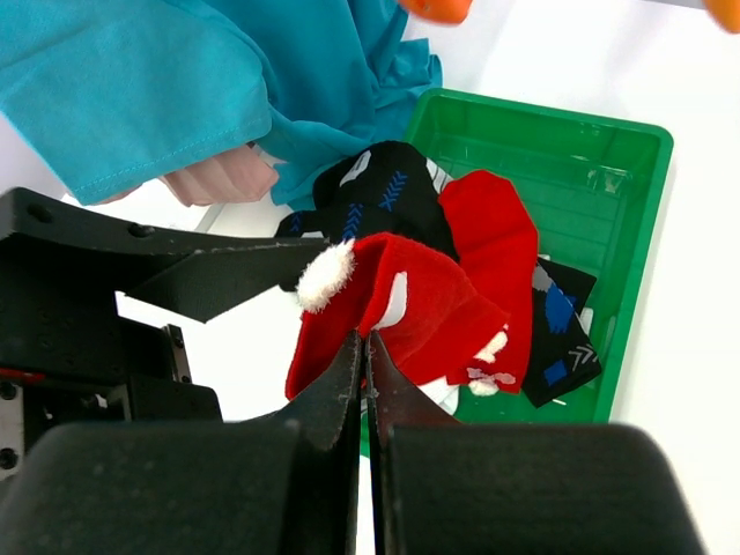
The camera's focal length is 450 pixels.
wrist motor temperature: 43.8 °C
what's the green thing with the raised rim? It's a shallow plastic tray or bin.
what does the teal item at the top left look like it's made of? It looks like woven fabric with a stitched hem.
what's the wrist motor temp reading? The wrist motor temperature reads 43.8 °C.
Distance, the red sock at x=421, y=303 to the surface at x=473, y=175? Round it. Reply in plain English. It comes to 33 cm.
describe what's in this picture A black gripper is at a piece of red and white fabric over a green bin holding dark patterned and red fabric items, with teal cloth and part of a hand at the upper left.
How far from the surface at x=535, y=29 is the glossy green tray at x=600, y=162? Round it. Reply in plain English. Roughly 21 cm.
